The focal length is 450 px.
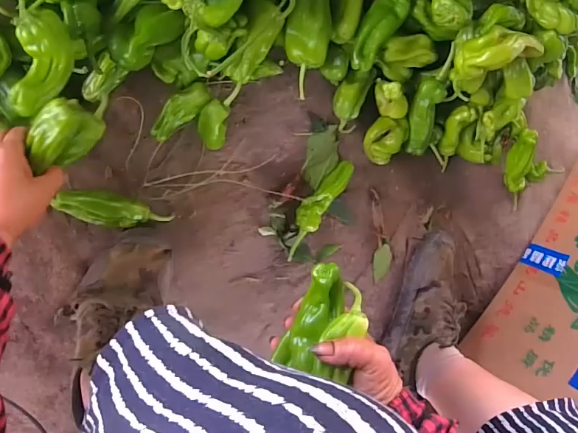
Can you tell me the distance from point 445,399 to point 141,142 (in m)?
0.493

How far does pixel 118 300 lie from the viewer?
444 mm

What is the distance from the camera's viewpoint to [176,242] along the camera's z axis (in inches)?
20.31

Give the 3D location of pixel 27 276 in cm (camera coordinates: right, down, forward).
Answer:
(-28.0, 6.5, 42.7)

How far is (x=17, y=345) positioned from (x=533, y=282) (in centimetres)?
74.5

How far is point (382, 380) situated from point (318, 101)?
347 millimetres

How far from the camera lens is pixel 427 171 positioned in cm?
66.7

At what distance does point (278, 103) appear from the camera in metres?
0.539

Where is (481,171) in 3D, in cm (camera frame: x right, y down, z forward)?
(31.0, -7.2, 67.6)

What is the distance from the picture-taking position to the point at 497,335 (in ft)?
2.106

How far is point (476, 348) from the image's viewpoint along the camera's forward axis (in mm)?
656

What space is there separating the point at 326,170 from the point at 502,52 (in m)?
0.267

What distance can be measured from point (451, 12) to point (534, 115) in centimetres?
36.2

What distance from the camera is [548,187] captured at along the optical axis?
0.732m

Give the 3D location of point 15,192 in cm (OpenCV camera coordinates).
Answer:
(-22.6, -2.2, 32.9)

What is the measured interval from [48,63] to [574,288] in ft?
2.414

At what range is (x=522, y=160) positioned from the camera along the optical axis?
63.3cm

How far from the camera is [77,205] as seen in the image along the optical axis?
1.465 ft
